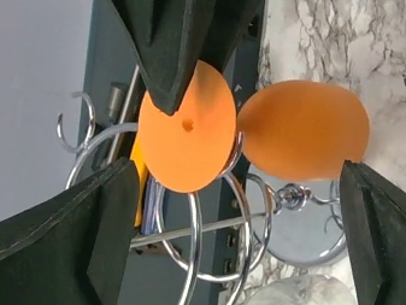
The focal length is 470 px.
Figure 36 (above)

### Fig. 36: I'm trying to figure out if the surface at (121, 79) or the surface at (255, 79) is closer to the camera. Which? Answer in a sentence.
Pretty sure it's the surface at (255, 79).

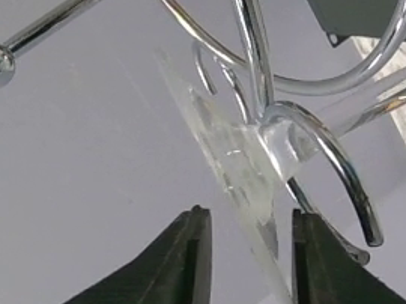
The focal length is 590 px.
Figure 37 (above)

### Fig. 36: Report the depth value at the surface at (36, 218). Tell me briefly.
Somewhere near 10.2 cm.

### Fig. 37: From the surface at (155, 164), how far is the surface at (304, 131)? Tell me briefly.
roughly 52.6 cm

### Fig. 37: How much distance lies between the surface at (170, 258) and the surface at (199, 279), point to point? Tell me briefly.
Just about 1.5 cm.

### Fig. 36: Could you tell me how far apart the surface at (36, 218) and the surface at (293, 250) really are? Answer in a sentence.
They're about 40.9 cm apart.

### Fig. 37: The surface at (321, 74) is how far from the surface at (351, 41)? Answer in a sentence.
It's about 5.3 cm.

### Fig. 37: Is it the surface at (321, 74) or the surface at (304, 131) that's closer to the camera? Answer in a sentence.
That's the surface at (304, 131).

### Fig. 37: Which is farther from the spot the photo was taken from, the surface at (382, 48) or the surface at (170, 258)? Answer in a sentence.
The surface at (382, 48) is the more distant one.

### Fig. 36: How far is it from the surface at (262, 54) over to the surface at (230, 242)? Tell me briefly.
~21.8 cm

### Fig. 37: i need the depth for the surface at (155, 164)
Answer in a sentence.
Its depth is about 65.9 cm.

